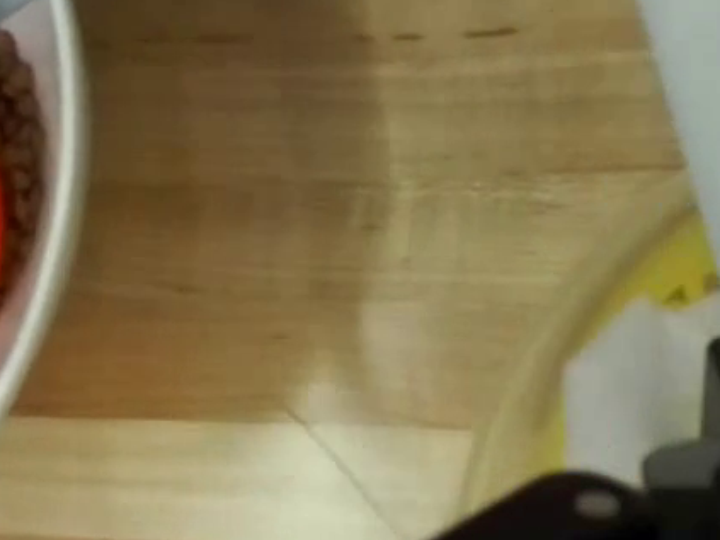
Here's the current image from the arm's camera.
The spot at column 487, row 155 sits 0.262 meters from the camera.
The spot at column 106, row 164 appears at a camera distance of 0.289 meters.
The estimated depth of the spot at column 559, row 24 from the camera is 0.258 meters.
